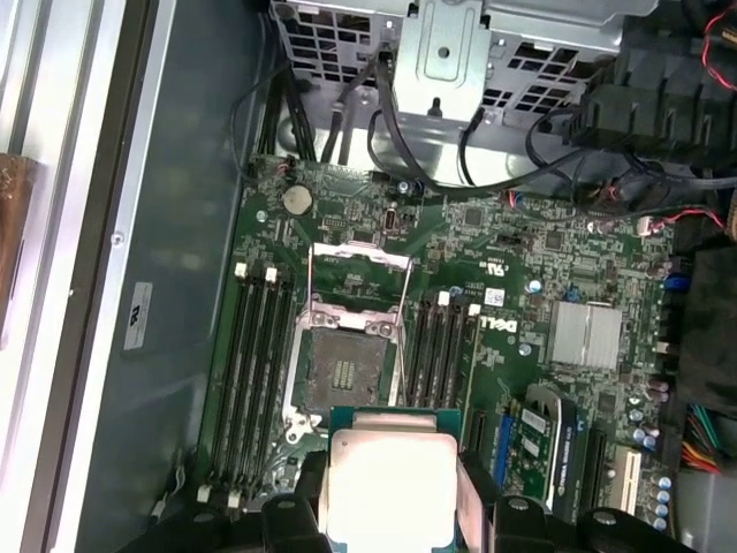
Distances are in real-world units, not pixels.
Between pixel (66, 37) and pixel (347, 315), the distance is 12 inches.
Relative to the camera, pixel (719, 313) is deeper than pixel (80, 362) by 4 inches.
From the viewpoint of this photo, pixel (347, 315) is 12 inches away.
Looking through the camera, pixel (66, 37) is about 14 inches away.
